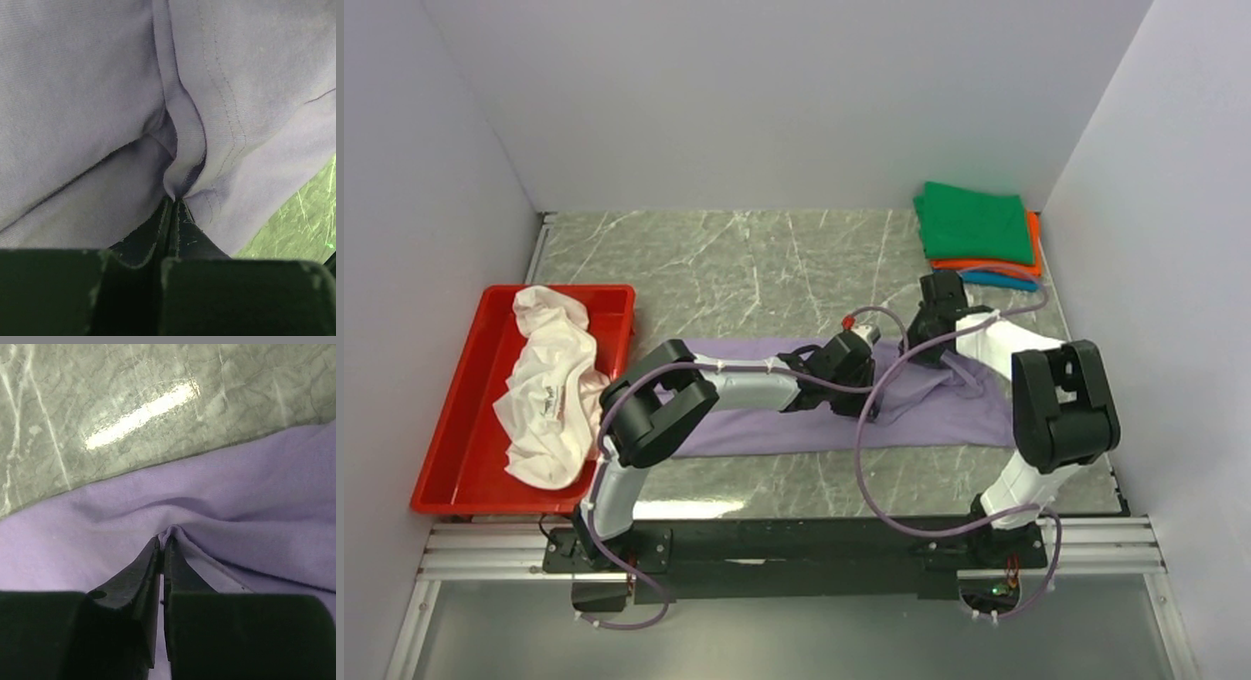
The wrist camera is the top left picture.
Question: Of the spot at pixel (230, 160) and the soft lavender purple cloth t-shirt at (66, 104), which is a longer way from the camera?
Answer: The spot at pixel (230, 160) lies farther out.

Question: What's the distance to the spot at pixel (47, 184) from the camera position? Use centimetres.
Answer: Roughly 11.7 cm.

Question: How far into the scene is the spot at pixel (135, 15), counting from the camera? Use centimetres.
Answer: Maybe 11.9 cm.

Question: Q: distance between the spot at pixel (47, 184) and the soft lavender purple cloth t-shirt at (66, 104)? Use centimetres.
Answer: Around 3.3 cm.

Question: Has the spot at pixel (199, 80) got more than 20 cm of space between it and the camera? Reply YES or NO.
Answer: NO

